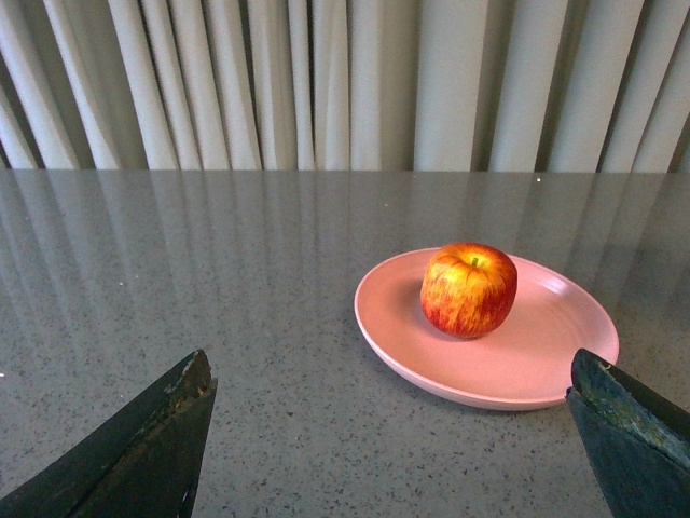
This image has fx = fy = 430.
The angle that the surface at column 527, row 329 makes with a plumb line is 86 degrees.
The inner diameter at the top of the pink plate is 18 cm.
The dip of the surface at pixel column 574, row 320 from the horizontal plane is 39 degrees.
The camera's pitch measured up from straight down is 61 degrees.
